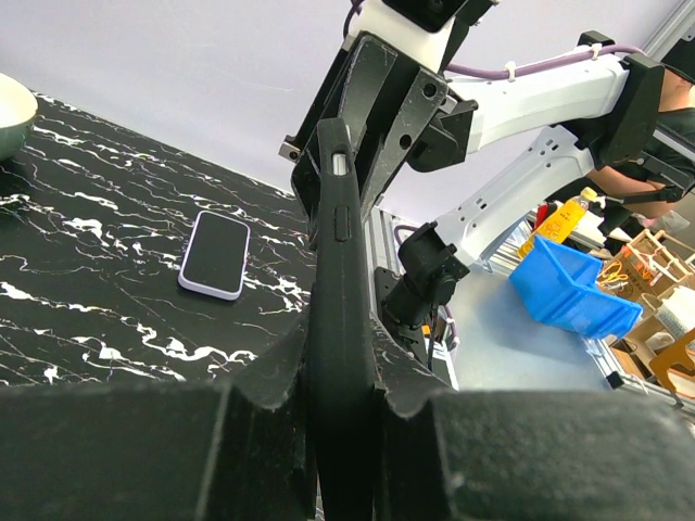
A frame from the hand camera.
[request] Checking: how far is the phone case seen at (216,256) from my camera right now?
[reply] Looks like 54.9 cm.
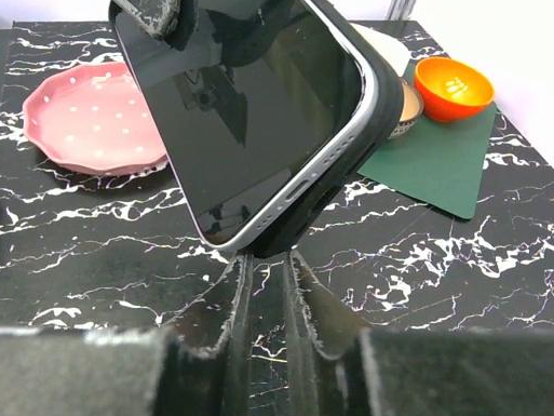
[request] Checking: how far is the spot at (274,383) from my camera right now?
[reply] Looks like 35.0 cm.
